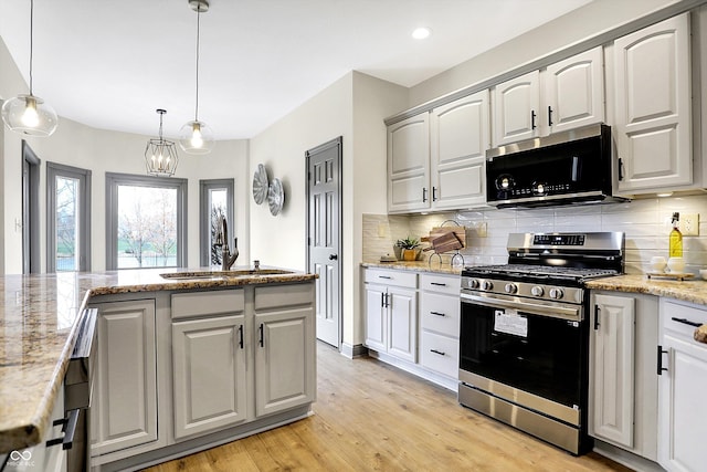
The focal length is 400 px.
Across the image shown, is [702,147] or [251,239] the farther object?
[251,239]

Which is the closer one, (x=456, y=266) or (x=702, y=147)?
(x=702, y=147)

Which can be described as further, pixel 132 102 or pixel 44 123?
pixel 132 102

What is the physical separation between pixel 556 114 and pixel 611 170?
1.73ft

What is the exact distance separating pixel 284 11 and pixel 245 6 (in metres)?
0.26

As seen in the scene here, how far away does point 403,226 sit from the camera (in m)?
4.05

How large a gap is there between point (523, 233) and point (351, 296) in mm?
1610

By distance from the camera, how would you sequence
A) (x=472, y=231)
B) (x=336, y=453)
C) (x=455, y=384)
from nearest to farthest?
(x=336, y=453) < (x=455, y=384) < (x=472, y=231)

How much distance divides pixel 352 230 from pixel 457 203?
1.01 metres

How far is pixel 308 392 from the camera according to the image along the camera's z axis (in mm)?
2430

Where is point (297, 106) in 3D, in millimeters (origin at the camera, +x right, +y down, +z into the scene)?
(-687, -1591, 4875)

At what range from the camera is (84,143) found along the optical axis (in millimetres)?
5539

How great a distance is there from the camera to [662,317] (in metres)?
1.82

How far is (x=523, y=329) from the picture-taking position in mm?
2314

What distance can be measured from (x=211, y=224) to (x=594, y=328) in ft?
19.0

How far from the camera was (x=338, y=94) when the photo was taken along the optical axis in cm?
400

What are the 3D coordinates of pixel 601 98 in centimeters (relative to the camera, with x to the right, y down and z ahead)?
(148, -82, 237)

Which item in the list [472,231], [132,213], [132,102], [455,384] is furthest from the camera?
[132,213]

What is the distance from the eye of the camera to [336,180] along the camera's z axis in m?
3.99

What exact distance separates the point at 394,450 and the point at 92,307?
65.3 inches

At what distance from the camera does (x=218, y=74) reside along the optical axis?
3.91 meters

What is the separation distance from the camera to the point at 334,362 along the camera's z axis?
362cm

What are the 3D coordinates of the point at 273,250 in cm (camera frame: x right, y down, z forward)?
(-114, 20, 563)
